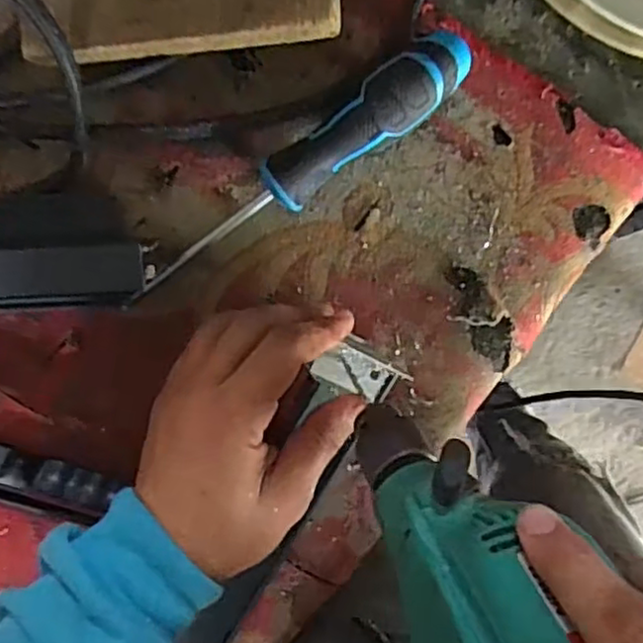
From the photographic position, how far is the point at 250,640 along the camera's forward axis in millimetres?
385

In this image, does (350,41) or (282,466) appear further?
(350,41)

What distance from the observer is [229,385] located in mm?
292

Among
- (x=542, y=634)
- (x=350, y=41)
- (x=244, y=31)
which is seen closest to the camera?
(x=542, y=634)

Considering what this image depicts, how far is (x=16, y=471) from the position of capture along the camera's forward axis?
332 mm

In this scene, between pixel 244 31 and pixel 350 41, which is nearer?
pixel 244 31

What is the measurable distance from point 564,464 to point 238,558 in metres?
0.45

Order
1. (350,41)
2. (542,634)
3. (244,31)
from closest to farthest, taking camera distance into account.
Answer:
(542,634)
(244,31)
(350,41)

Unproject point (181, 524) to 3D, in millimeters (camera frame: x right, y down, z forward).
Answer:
(-59, 86, 285)

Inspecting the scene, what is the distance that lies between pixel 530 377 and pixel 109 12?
1.00 meters

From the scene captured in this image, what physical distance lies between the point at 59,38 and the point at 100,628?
0.24m

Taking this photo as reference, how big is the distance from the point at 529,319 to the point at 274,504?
0.549 ft

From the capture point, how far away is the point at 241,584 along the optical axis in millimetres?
362

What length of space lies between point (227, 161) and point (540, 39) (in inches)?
6.74

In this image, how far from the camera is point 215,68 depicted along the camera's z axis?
341mm

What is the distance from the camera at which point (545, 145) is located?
0.34 metres

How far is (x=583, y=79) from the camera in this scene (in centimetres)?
34.6

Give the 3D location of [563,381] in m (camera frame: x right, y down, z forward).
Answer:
(0.412, 0.102, 1.152)

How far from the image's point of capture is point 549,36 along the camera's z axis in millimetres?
344

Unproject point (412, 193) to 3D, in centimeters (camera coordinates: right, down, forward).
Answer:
(4.7, -6.6, 35.0)

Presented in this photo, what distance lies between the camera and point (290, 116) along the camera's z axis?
1.133 ft

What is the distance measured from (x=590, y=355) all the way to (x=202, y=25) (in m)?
1.02

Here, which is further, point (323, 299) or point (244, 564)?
point (323, 299)
